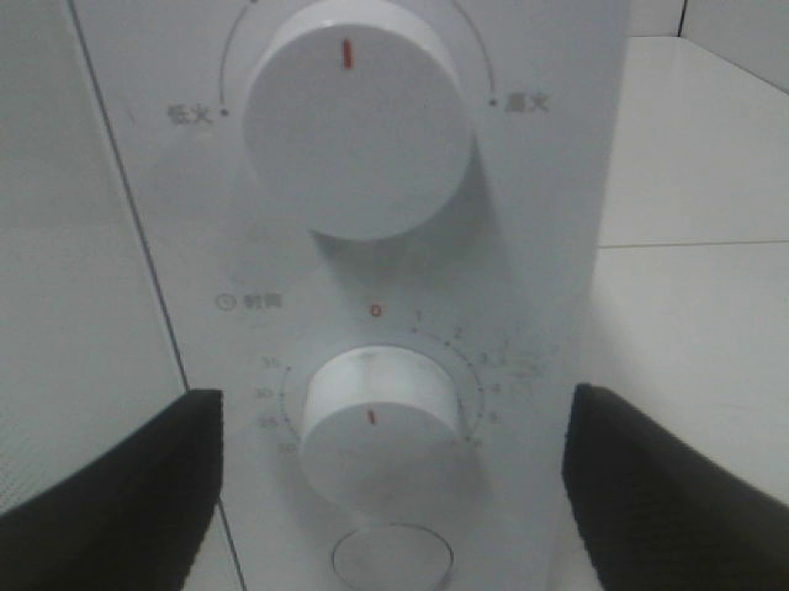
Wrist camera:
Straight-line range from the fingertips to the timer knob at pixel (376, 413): nine millimetres.
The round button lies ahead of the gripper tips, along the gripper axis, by thirty-nine millimetres.
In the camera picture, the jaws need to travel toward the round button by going down.
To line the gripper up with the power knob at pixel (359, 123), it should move six millimetres to the left and sixty millimetres up.
